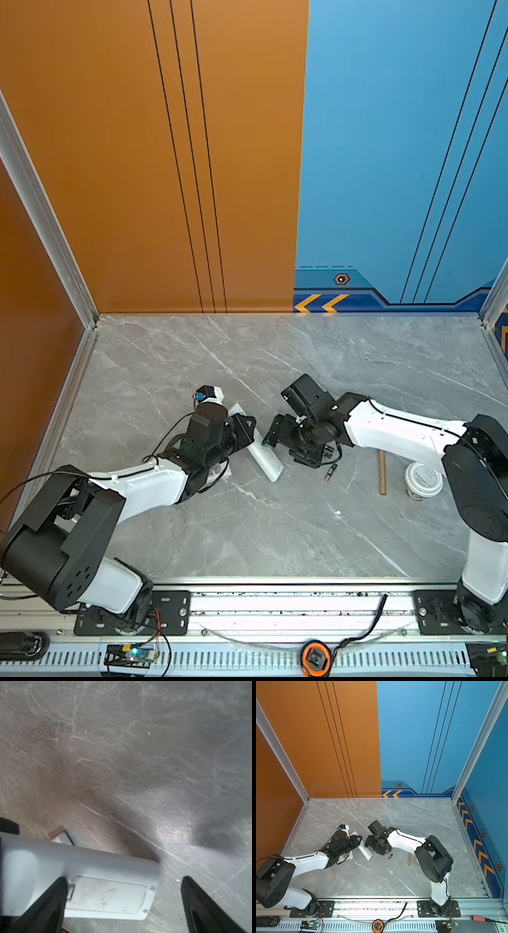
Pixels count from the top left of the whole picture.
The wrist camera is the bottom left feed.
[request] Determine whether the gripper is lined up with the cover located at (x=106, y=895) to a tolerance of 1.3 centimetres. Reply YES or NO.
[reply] NO.
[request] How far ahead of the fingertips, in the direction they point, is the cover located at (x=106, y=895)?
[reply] Approximately 6 millimetres.
